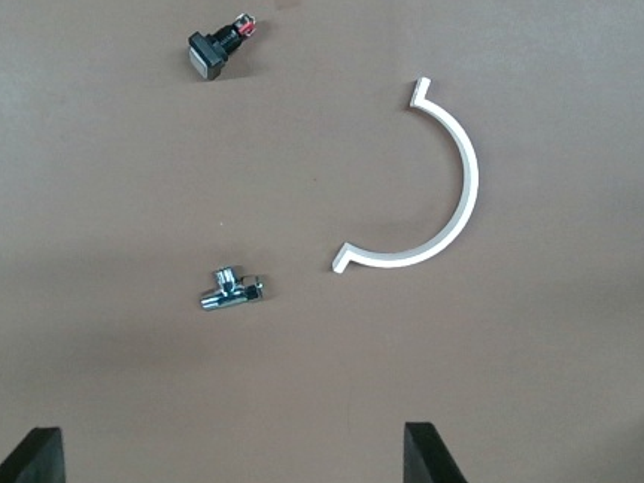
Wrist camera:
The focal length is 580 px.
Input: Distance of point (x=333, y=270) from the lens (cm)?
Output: 56.2 centimetres
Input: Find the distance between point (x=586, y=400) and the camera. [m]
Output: 0.594 metres
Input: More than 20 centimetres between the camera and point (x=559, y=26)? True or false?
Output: True
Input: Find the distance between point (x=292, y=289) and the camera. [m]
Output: 0.565 metres
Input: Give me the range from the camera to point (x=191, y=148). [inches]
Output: 21.1 inches
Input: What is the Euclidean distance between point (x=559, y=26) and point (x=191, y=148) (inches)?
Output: 13.9 inches
